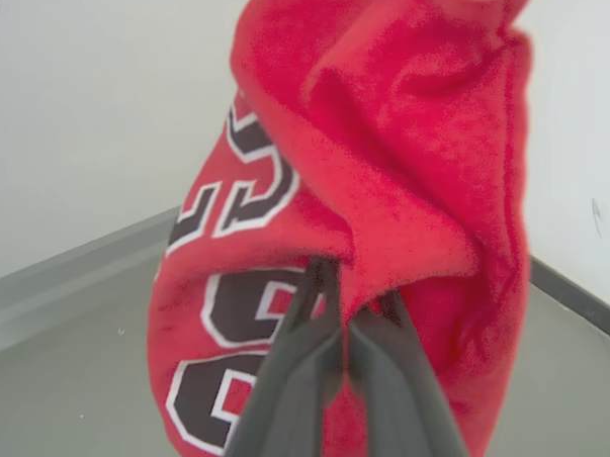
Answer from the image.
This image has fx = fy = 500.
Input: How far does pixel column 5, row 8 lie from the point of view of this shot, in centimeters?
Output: About 59.5 cm.
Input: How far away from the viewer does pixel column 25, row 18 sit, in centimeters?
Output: About 60.4 cm.
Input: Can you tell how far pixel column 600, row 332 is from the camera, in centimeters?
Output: About 72.1 cm.
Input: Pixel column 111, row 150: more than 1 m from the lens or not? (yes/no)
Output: No.
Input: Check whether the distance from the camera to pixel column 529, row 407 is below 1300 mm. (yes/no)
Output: Yes.
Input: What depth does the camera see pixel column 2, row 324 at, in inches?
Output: About 27.7 in.
